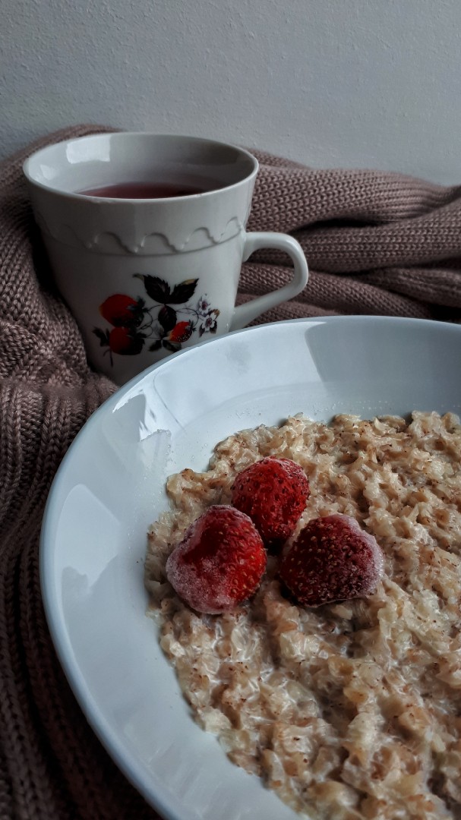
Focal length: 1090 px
The camera sees the red strawberry located at (217, 561) at a depth of three hundred three millimetres.
The actual distance between the mug rim located at (140, 199) and the mug handle located at (282, 292) is close to seventy-five millimetres.
Seen from the camera, of the surface at (267, 627) and the mug handle the further one is the mug handle.
The mug rim lies at roughly three hundred sixty-three millimetres from the camera.
